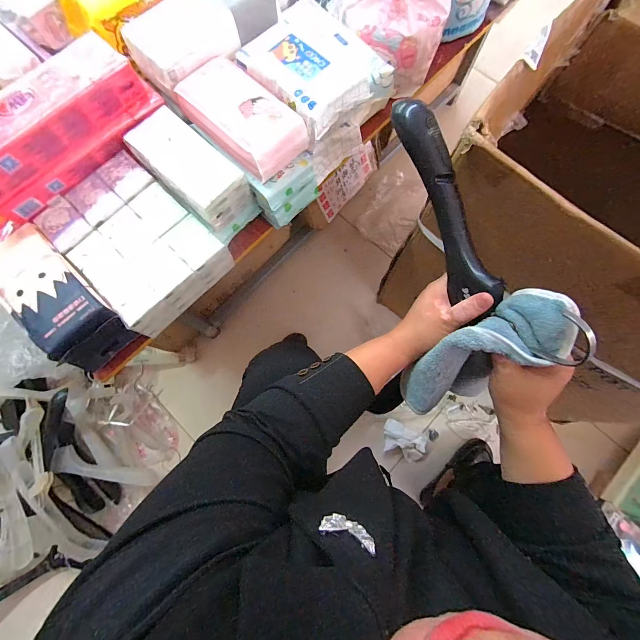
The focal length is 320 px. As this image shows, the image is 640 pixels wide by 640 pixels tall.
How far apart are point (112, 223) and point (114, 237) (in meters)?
0.023

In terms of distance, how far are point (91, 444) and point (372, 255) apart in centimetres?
92.3

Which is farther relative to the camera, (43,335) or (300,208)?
(300,208)

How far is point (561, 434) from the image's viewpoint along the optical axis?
93.6cm

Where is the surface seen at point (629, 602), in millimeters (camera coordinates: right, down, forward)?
(298, 272, 305)

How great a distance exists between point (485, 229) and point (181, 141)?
0.426 m

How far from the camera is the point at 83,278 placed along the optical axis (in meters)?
0.413

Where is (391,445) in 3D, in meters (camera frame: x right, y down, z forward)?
(0.194, 0.339, 0.859)

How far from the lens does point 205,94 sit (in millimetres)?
422

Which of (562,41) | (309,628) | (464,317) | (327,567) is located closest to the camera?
(309,628)

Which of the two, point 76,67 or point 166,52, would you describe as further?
point 166,52

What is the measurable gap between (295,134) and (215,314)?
1.888ft

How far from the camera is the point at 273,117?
402 millimetres

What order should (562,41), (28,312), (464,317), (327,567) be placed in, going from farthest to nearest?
(562,41) > (28,312) > (464,317) > (327,567)

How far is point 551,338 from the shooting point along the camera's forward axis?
297 millimetres

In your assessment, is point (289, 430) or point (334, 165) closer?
point (289, 430)

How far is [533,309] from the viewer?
30.4 cm

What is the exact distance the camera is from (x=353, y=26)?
50.3 centimetres

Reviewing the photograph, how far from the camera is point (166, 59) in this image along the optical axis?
0.436m

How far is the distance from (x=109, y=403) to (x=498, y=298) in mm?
934

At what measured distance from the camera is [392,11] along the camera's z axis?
47.5cm

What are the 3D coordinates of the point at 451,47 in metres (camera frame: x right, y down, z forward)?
(0.250, -0.521, 0.605)

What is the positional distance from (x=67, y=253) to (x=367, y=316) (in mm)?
712
